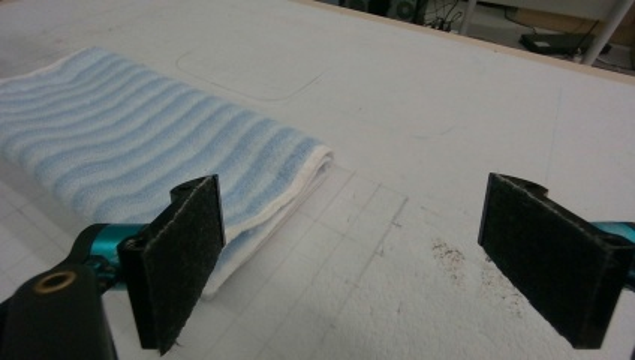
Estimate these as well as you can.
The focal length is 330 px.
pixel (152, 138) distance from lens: 232 mm
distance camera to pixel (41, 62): 332 mm
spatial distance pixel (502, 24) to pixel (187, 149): 2463 mm
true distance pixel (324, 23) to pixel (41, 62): 314 mm
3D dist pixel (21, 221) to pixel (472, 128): 317 mm
